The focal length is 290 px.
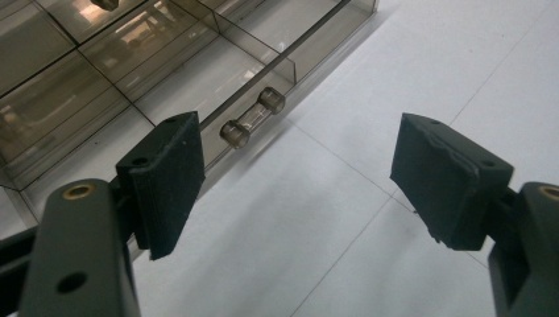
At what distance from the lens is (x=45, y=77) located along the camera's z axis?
0.18 meters

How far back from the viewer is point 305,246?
12.0cm

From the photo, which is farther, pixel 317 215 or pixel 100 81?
pixel 100 81

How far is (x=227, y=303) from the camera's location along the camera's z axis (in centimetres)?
11.3

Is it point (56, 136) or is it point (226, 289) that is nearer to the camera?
point (226, 289)

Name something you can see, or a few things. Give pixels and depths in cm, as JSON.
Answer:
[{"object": "drawer", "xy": [132, 60], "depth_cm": 18.1}]

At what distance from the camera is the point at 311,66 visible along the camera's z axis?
16.3 cm

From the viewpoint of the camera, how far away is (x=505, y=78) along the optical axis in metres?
0.14

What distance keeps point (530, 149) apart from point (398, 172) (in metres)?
0.09

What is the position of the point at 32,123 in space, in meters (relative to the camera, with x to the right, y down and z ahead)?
(-0.143, -0.020, 0.165)

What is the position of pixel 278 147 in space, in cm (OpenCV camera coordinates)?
(0.0, -0.5, 14.2)

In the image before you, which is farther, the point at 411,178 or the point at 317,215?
the point at 317,215

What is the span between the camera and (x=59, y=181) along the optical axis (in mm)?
148

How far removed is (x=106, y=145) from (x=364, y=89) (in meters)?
0.14

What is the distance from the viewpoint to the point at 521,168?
0.12m

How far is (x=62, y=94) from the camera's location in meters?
0.17

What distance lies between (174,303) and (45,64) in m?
0.18

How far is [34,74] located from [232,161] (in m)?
0.15
